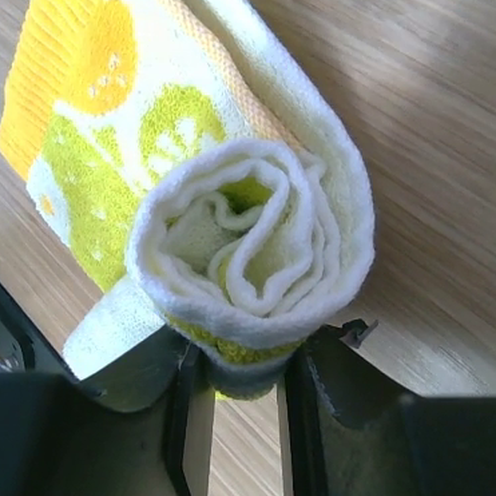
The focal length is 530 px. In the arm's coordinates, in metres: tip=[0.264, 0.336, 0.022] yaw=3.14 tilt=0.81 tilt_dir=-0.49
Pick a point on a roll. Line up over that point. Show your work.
Roll: pixel (249, 242)
Going straight down, the gripper lands at: (274, 279)
Gap right in the image ≈ 0.025 m (measured in the arm's xy plane; from this camera angle, the point appears left of the landing spot)
Gap up in the image ≈ 0.039 m
Image right, in the arm's axes = (cos(yaw), sin(yaw)) = (cos(3.14), sin(3.14)) = (-1.000, 0.002)
Image up, in the arm's axes = (-sin(yaw), cos(yaw)) = (-0.002, -1.000)
Move = gap right × image right + gap up × image up = 0.025 × (-1.000, 0.002) + 0.039 × (-0.002, -1.000) = (-0.025, -0.039) m
Goal = tip + move = (0.264, 0.336) + (-0.025, -0.039) = (0.239, 0.297) m
Length of the move = √((-0.025)² + (-0.039)²) = 0.046 m
Lined up before the move (within 0.02 m)? 0.046 ≥ 0.02, so no
